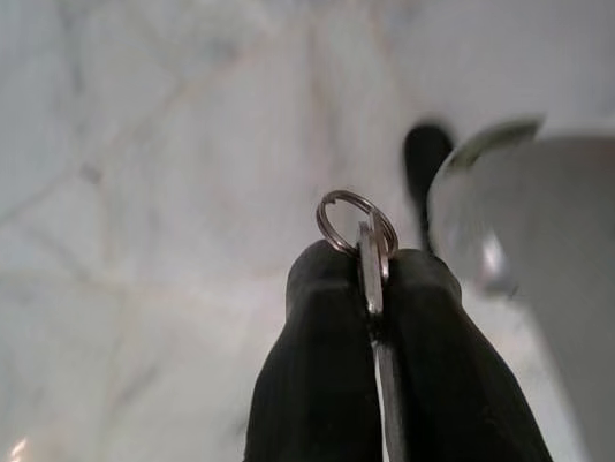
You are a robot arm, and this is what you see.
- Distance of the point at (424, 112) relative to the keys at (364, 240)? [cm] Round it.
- 54 cm.
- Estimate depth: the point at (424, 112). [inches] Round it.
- 23 in.
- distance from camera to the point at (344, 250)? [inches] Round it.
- 3 in.
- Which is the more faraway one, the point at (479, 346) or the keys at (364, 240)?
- The keys at (364, 240).
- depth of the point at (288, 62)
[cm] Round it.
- 61 cm.
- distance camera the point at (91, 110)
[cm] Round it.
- 67 cm.
